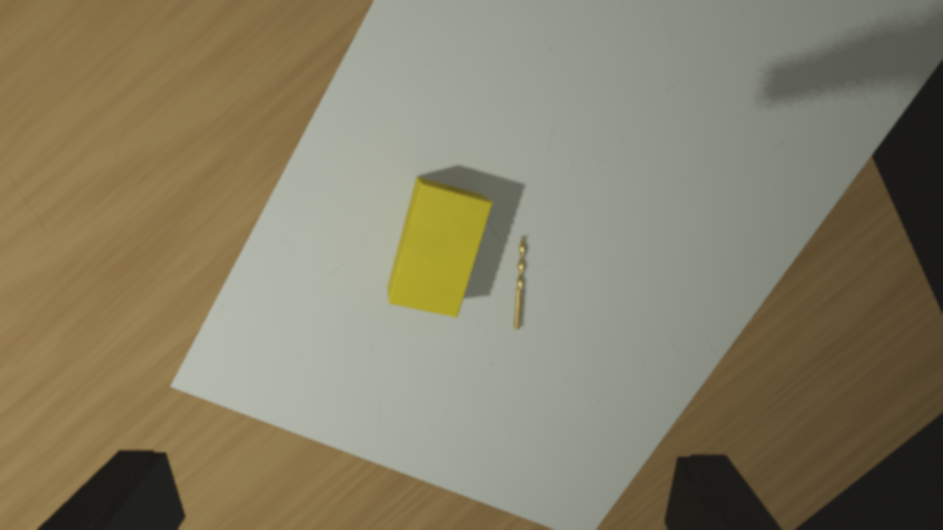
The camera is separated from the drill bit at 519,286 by 407 mm.
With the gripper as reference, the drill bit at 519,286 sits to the right.
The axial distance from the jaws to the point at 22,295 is 236 mm.
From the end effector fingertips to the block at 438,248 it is 263 mm.
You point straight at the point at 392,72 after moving 49 mm left and 63 mm up.
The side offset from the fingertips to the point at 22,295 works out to 303 mm left.
